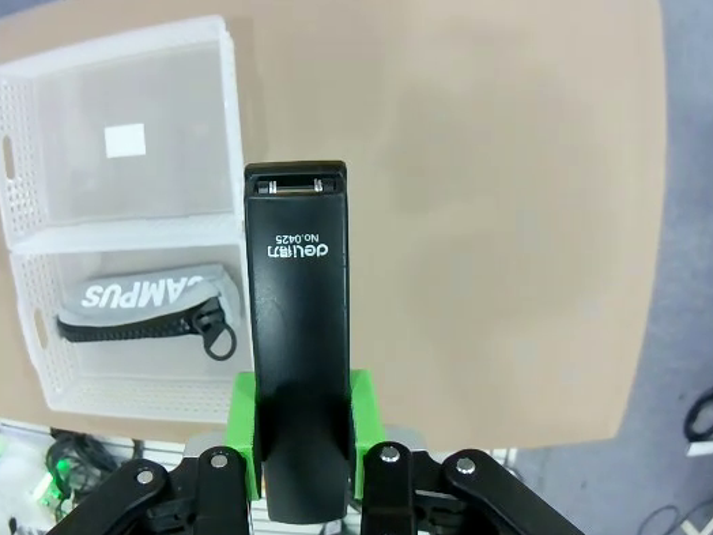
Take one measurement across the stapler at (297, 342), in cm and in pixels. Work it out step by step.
True size ≈ 2.4 cm
Edges: (253, 344), (348, 341)
Size in pixels = √((348 - 253)² + (344 - 341)²) = 95 px
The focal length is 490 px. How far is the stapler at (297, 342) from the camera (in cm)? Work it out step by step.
Distance = focal length · true size / size in pixels = 490 · 2.4 / 95 = 12.4 cm
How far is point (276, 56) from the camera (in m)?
0.489
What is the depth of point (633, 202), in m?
0.482
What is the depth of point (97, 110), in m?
0.525
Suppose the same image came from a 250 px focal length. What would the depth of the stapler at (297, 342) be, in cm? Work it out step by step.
Distance = focal length · true size / size in pixels = 250 · 2.4 / 95 = 6.3 cm
